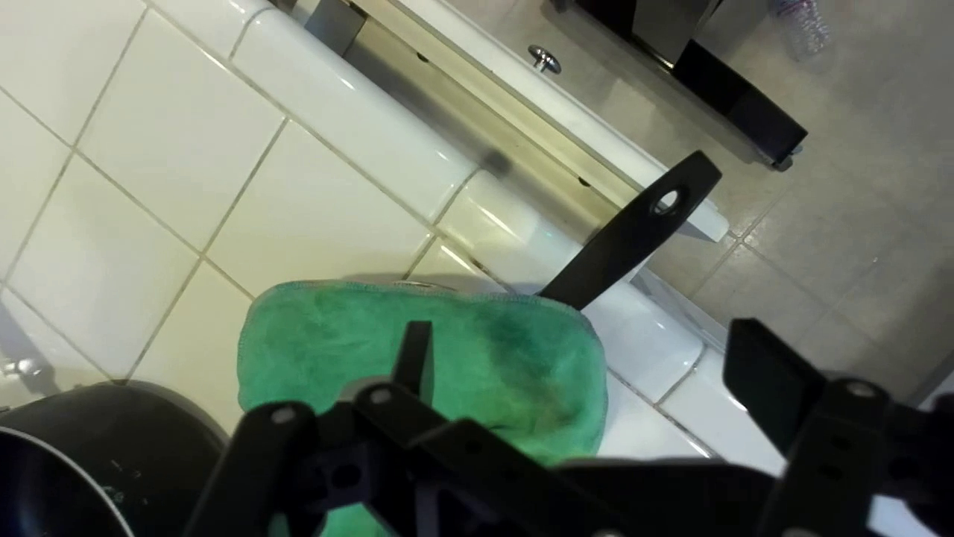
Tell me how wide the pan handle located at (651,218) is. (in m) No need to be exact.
0.02 m
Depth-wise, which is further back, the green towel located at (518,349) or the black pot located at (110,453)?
the black pot
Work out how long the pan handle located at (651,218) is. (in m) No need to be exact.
0.09 m
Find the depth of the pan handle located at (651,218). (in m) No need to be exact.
0.24 m
